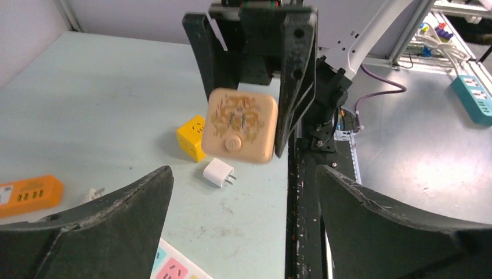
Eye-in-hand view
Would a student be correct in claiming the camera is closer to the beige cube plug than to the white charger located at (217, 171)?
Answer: Yes.
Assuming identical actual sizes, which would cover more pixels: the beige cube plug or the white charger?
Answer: The beige cube plug.
